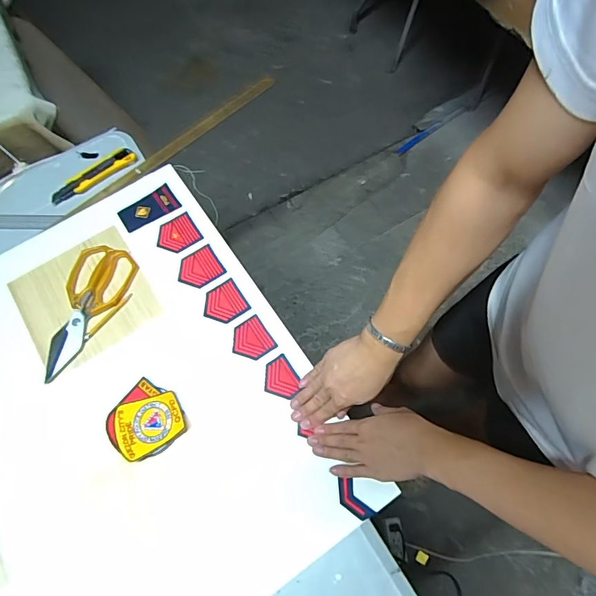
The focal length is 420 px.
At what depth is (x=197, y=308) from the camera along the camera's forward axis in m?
0.662

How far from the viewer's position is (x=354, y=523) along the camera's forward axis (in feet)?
1.787

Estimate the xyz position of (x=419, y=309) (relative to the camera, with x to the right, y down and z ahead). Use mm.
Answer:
(131, 12, 452)

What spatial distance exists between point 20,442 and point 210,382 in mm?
270

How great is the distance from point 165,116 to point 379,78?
0.898 meters

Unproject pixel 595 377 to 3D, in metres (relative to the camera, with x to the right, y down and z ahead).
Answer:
(0.213, 0.057, 0.300)

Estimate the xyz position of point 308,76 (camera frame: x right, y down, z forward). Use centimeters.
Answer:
(4.6, -96.1, 182.1)

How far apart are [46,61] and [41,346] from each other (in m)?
1.002

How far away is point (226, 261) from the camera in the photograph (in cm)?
69.2

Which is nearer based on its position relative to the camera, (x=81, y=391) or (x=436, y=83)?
(x=81, y=391)

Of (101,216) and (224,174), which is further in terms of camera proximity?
(224,174)

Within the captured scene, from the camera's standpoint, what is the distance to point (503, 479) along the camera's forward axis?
381 millimetres

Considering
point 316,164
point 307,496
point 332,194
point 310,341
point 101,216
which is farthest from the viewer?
point 316,164

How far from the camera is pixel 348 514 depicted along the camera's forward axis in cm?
55.3

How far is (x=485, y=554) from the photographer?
43.52 inches

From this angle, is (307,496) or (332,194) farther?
(332,194)

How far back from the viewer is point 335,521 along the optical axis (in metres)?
0.548

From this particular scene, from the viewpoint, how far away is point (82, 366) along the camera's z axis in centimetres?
63.8

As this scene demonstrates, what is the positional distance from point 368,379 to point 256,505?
0.771 feet

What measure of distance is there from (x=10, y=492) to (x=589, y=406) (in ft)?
2.223

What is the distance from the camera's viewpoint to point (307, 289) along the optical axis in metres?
1.439

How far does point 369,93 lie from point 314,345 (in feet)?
3.613

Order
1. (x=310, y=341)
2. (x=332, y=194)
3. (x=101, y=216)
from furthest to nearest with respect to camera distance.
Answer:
(x=332, y=194), (x=310, y=341), (x=101, y=216)
